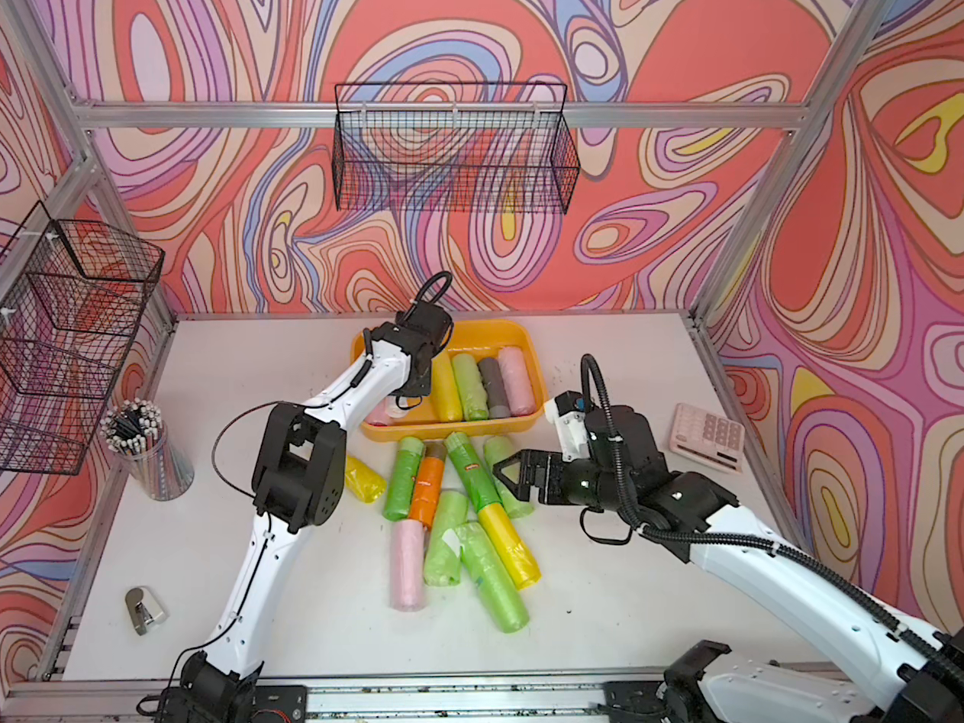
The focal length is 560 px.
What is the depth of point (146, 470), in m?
0.881
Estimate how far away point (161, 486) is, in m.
0.916
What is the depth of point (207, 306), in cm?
123.9
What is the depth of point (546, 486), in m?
0.692
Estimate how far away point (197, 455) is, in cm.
103.7
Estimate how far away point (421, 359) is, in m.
0.782
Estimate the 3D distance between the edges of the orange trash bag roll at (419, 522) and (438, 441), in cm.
14.5
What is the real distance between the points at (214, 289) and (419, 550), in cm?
71.2
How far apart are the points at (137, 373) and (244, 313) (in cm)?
25.3
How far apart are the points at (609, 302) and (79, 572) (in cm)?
114.9
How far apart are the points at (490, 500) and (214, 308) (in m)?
0.746
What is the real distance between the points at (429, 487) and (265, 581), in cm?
34.8
